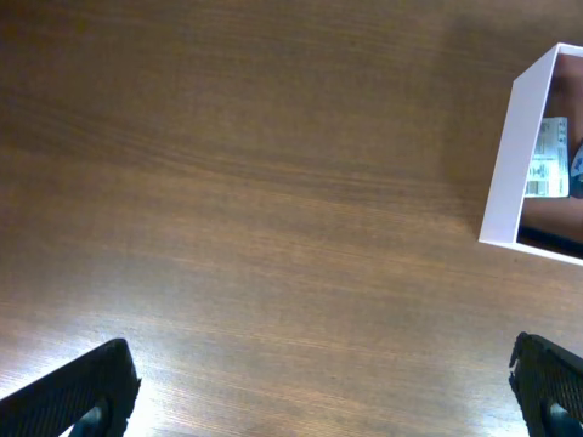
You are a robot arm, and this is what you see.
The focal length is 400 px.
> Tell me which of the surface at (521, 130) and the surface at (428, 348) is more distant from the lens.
the surface at (428, 348)
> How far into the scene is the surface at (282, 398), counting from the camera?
45.0 cm
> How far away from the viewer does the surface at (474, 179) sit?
43.0 cm
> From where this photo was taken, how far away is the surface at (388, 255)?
44.0 cm
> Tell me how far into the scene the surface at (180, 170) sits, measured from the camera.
48.0 cm
